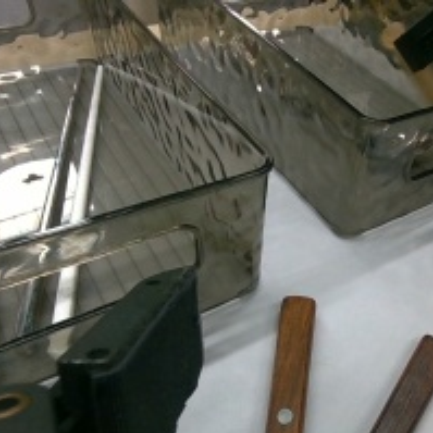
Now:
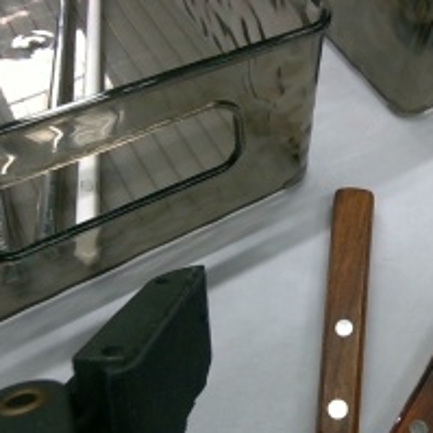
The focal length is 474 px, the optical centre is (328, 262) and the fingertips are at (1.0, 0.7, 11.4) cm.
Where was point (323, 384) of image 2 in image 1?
out of view
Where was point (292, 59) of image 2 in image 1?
[246, 193]
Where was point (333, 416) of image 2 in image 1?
out of view
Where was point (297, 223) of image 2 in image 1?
[248, 326]
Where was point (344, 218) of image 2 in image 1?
[289, 321]
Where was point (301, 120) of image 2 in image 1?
[253, 239]
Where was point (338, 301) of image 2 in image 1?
[280, 393]
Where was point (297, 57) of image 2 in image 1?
[249, 192]
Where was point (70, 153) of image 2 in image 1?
[56, 263]
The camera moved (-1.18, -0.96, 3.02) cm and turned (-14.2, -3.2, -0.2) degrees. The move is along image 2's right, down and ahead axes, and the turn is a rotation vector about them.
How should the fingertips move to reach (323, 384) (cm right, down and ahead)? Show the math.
Match in image 1: out of view, so can't triangulate
Depth by eye: about 15.4 cm
Right of the camera = (x - centre x) * depth / focal length = (323 - 328) * 15.4 / 474 = -0.2 cm
Down from the camera = (y - centre y) * depth / focal length = (384 - 262) * 15.4 / 474 = 4.0 cm
From the fingertips = (right, down, depth) - fingertips = (-0.2, 4.0, 15.4) - (1.0, 0.7, 11.4) = (-1.2, 3.3, 4.0) cm
If I closed now, would that point be between the fingertips? no
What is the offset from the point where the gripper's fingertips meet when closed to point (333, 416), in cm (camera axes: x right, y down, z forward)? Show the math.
Match in image 1: out of view, so can't triangulate
Depth by eye: about 14.9 cm
Right of the camera = (x - centre x) * depth / focal length = (333 - 328) * 14.9 / 474 = 0.2 cm
Down from the camera = (y - centre y) * depth / focal length = (416 - 262) * 14.9 / 474 = 4.8 cm
From the fingertips = (right, down, depth) - fingertips = (0.2, 4.8, 14.9) - (1.0, 0.7, 11.4) = (-0.8, 4.1, 3.5) cm
If I closed now, would that point be between the fingertips? no
